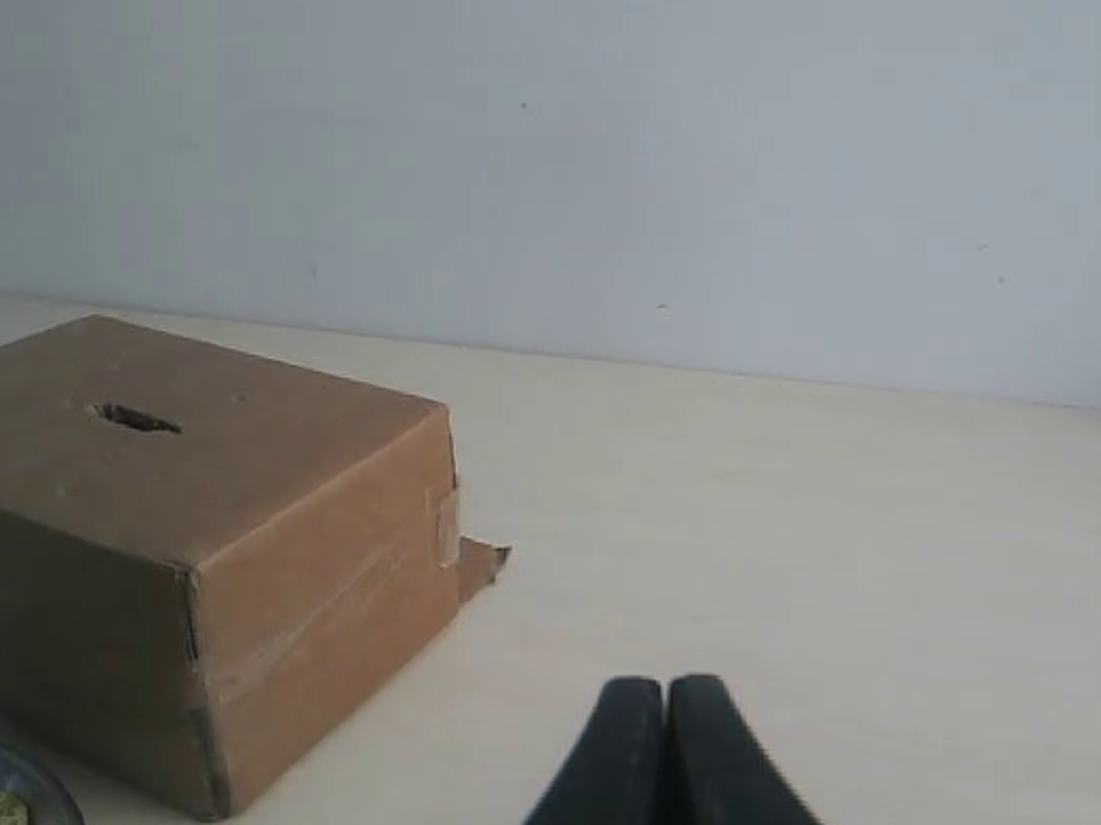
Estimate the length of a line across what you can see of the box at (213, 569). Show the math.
Real size: about 17.2 cm
Opposite edges: (156, 794), (267, 361)
Apparent size = sqrt((267 - 156)^2 + (794 - 361)^2) = 447 px
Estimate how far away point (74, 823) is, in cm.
34.2
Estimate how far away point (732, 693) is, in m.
0.428
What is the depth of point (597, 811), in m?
0.086
